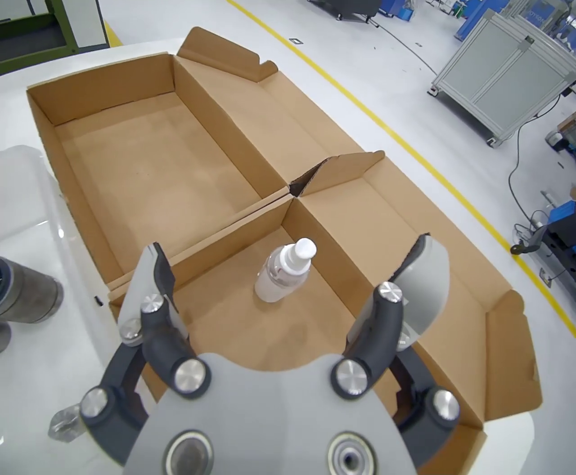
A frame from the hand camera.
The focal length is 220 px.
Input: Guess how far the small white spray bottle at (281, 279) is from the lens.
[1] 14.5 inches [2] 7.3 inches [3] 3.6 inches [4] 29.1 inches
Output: 2
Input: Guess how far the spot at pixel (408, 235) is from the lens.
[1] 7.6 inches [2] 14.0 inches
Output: 2
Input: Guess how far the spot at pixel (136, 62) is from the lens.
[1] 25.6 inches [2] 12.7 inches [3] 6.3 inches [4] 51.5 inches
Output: 2
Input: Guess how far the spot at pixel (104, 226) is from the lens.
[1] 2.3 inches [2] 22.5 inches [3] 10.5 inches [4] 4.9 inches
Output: 3
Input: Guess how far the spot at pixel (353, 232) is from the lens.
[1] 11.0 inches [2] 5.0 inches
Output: 1
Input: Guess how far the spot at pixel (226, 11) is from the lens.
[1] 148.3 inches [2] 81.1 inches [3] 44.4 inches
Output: 2
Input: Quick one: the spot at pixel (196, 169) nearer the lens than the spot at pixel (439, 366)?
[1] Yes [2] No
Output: 2
